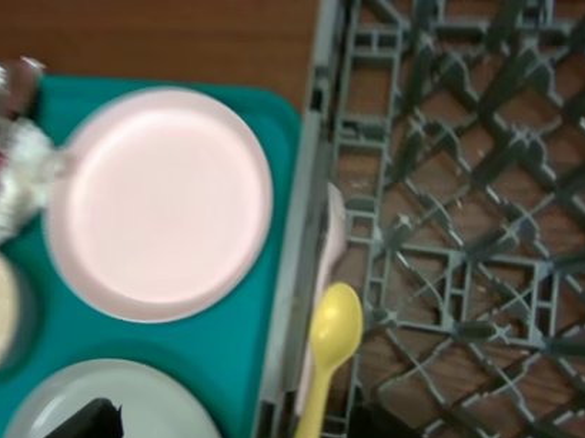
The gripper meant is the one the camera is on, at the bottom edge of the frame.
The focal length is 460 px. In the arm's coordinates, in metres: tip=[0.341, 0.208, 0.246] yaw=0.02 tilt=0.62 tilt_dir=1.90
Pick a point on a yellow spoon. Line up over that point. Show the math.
Yellow spoon: pixel (337, 327)
Going straight down, the gripper lands at: (301, 360)
Error right in the picture ≈ 0.022 m
Error up in the picture ≈ 0.021 m
Picture right, in the arm's axes = (cos(yaw), sin(yaw)) = (cos(0.02), sin(0.02)) = (1.000, 0.020)
Picture up, in the arm's axes = (-sin(yaw), cos(yaw)) = (-0.020, 1.000)
Move = error right × picture right + error up × picture up = 0.022 × (1.000, 0.020) + 0.021 × (-0.020, 1.000) = (0.022, 0.021) m
Target = tip + move = (0.341, 0.208) + (0.022, 0.021) = (0.363, 0.229) m
Distance to move = √(0.022² + 0.021²) = 0.030 m
Already lined up (within 0.02 m)? 0.030 ≥ 0.02, so no
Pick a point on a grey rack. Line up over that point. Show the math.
Grey rack: pixel (520, 193)
Going straight down, the gripper lands at: (301, 360)
Error right in the picture ≈ 0.148 m
Error up in the picture ≈ 0.111 m
Picture right, in the arm's axes = (cos(yaw), sin(yaw)) = (cos(0.02), sin(0.02)) = (1.000, 0.020)
Picture up, in the arm's axes = (-sin(yaw), cos(yaw)) = (-0.020, 1.000)
Move = error right × picture right + error up × picture up = 0.148 × (1.000, 0.020) + 0.111 × (-0.020, 1.000) = (0.146, 0.114) m
Target = tip + move = (0.341, 0.208) + (0.146, 0.114) = (0.487, 0.322) m
Distance to move = √(0.146² + 0.114²) = 0.185 m
Already lined up (within 0.02 m)? 0.185 ≥ 0.02, so no
